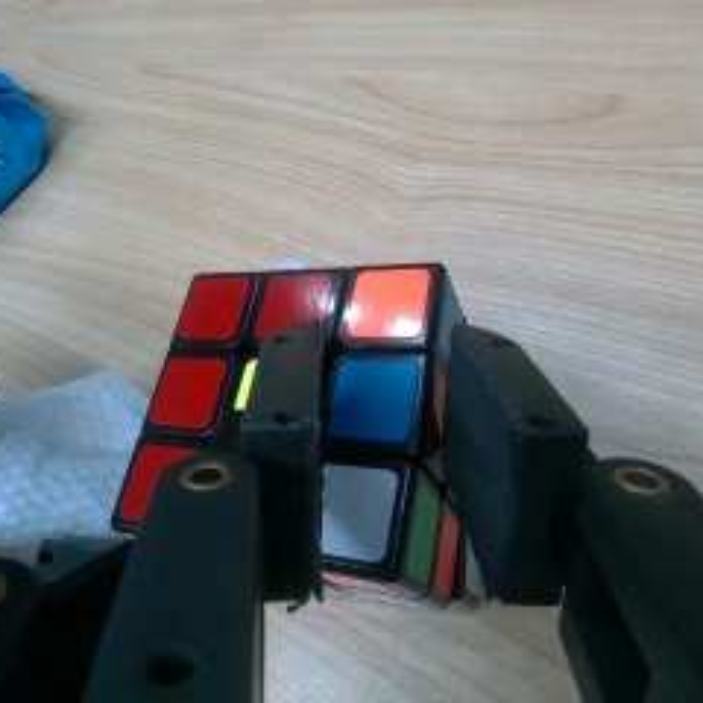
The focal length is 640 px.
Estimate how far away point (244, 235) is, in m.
0.219
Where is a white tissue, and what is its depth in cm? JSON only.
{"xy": [19, 478], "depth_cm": 13.6}
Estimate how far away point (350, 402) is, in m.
0.097
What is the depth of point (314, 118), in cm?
23.3
